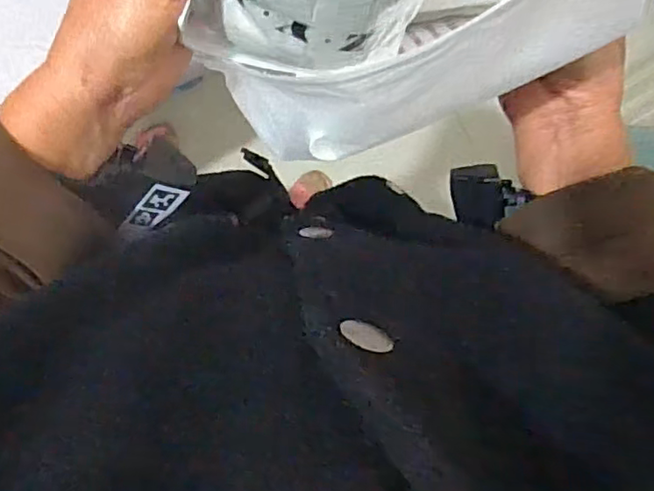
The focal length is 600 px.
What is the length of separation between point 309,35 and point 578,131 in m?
0.192

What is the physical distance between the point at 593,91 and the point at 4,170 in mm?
323

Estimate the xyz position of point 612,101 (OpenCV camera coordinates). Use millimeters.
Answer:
(156, -84, 374)

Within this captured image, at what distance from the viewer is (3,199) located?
0.244 m

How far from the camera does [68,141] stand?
24.8 centimetres

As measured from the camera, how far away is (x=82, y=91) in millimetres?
237

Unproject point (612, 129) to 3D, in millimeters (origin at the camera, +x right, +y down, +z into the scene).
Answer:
(157, -69, 378)

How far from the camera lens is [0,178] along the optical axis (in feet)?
0.798

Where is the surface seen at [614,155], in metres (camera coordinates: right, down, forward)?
(0.159, -0.054, 0.379)

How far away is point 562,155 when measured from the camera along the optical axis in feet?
1.259

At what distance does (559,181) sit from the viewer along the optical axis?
38.6 centimetres

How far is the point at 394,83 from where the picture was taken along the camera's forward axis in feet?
0.790

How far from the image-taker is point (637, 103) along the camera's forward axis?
1229 mm

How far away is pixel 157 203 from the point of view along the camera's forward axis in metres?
0.297
